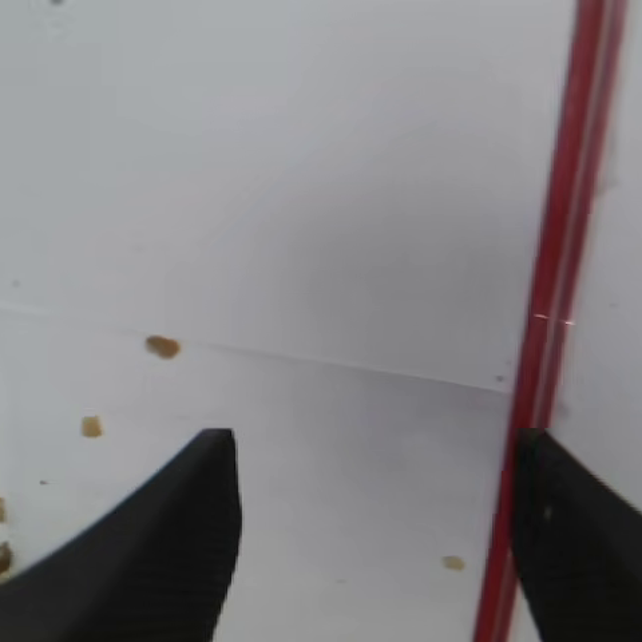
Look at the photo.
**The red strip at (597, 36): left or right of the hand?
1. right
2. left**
1

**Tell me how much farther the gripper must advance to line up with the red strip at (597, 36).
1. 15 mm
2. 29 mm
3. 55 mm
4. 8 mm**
3

